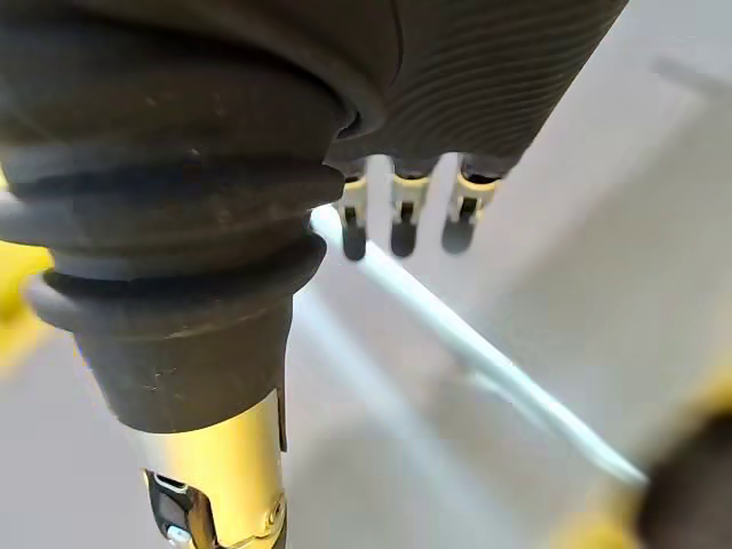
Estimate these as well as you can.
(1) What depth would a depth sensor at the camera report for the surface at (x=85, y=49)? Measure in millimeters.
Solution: About 38 mm
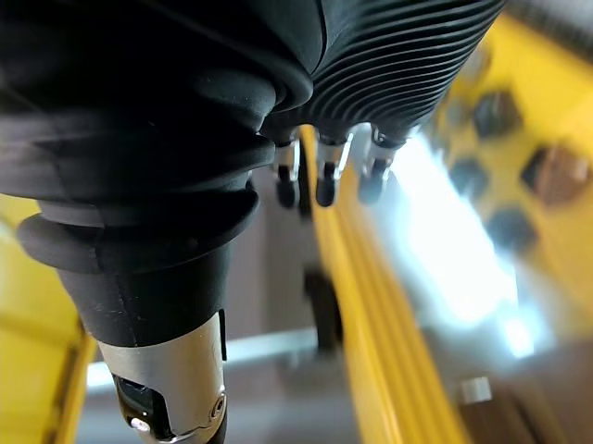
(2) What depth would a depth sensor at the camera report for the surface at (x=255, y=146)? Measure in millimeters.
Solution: About 62 mm
